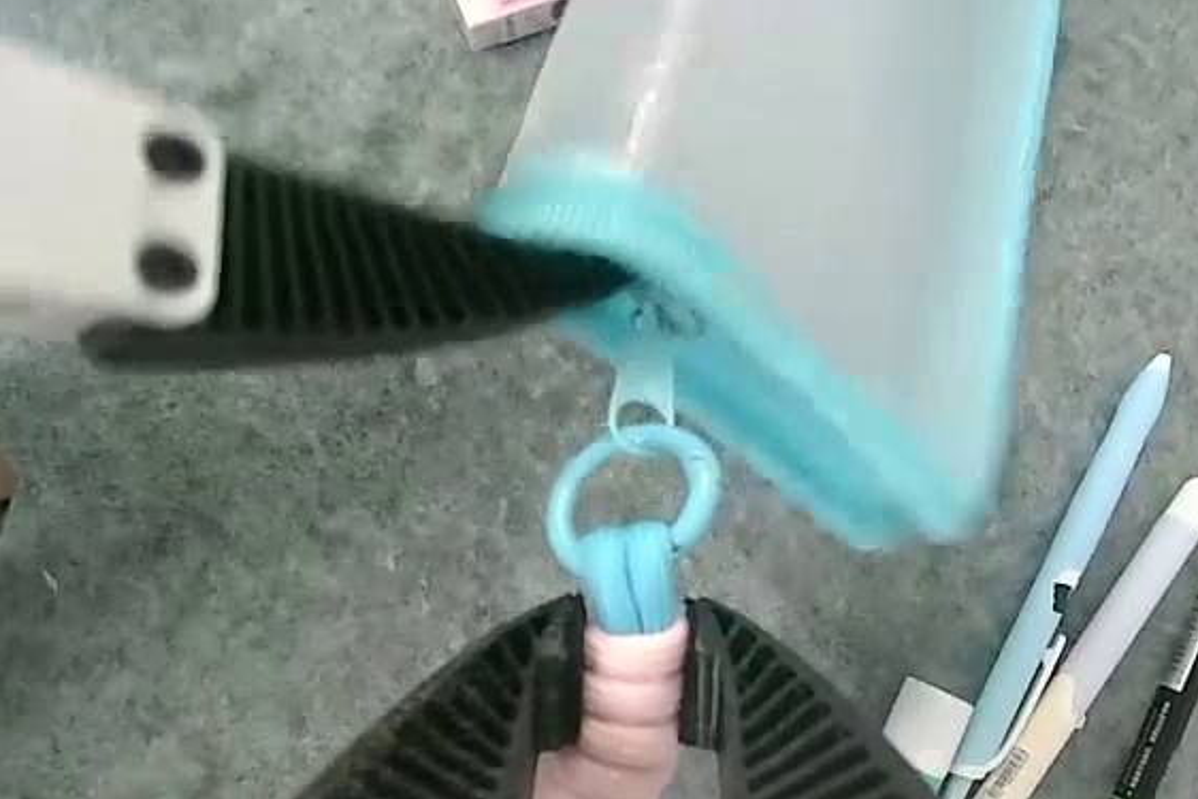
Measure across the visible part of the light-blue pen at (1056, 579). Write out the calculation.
Actual span ≈ 13.0 cm
Edges: (970, 765), (1163, 354)
Span in pixels = sqrt((1163 - 970)^2 + (765 - 354)^2) = 454 px
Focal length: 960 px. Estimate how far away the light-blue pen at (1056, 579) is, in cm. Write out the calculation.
Distance from the camera = focal length * actual span / span in pixels = 960 * 13.0 / 454 = 27.5 cm
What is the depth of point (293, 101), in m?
0.254
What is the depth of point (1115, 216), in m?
0.284
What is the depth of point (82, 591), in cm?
24.6
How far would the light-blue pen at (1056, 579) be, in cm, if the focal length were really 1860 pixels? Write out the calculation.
Distance from the camera = focal length * actual span / span in pixels = 1860 * 13.0 / 454 = 53.3 cm
